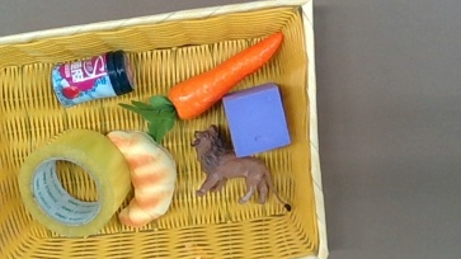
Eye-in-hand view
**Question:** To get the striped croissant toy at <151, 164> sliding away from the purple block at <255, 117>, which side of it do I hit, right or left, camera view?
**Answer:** right

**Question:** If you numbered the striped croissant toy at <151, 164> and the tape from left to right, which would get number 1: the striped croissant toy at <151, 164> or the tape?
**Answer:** the tape

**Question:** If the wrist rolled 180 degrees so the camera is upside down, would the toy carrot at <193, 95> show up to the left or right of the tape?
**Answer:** left

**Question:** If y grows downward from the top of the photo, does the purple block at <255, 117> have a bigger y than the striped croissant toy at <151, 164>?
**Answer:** no

